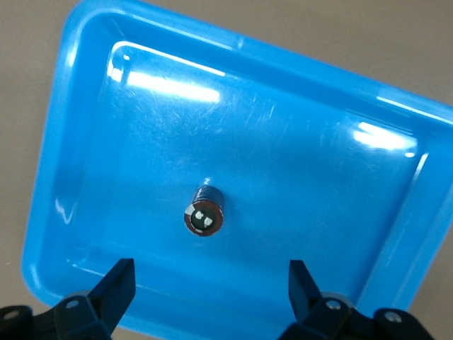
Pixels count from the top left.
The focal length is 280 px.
Question: From what you can see on screen, is the capacitor up or down from the blue tray at (328, 159)?
Answer: down

Question: Toward which side of the frame must the blue tray at (328, 159) be moved to get to the capacitor? Say left or right.
Answer: left

